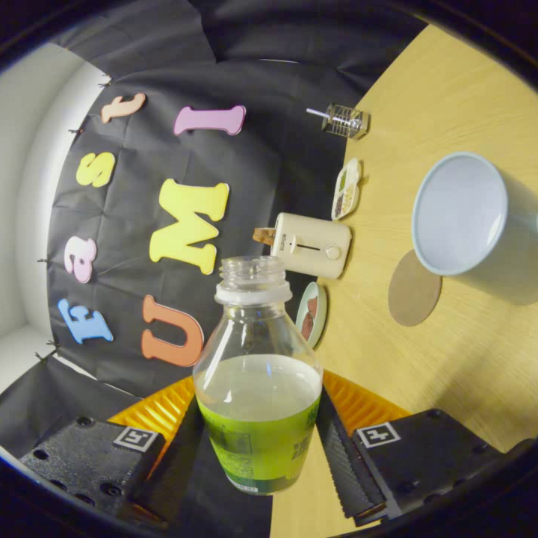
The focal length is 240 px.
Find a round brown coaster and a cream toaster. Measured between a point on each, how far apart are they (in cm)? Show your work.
Round brown coaster: at (413, 290), depth ≈ 25.1 cm
Cream toaster: at (313, 244), depth ≈ 46.8 cm
Offset across the image ≈ 12.1 cm
Depth offset = 46.8 − 25.1 = 21.7 cm
Straight-line distance = √(offset across the image² + depth offset²) = √(12.1² + 21.7²) = 24.8 cm
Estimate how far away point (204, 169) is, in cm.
76.1
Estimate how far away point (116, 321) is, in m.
0.929
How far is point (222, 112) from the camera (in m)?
0.696
